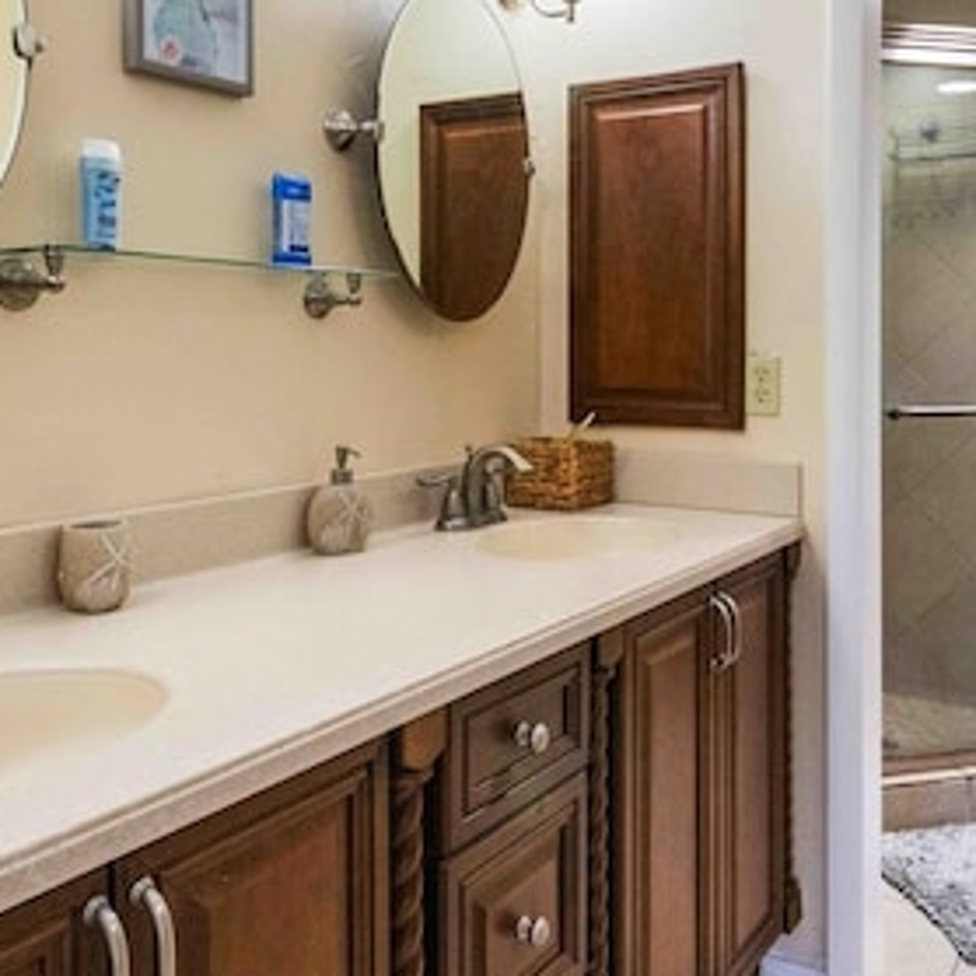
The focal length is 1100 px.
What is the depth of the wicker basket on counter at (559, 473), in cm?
214.5
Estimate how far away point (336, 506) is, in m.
1.718
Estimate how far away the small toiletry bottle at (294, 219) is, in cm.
168.4
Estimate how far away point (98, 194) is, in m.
1.404
